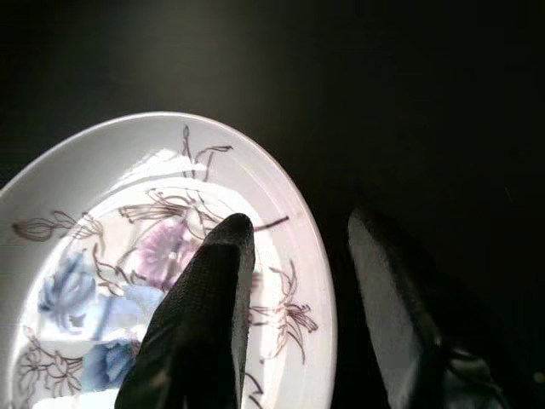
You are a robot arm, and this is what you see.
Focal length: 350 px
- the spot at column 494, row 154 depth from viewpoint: 15 cm.
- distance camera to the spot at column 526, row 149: 14 cm.
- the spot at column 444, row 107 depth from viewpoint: 16 cm.
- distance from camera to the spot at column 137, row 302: 16 cm.
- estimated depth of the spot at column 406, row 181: 15 cm.
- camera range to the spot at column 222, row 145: 15 cm.
